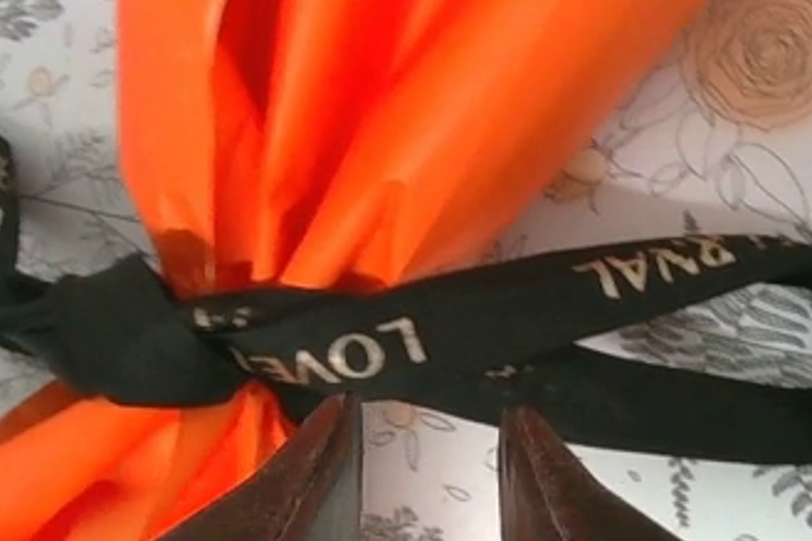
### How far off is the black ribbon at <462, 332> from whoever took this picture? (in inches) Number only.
8.4

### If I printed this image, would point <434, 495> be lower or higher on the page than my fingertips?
lower

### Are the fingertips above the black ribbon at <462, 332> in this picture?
no

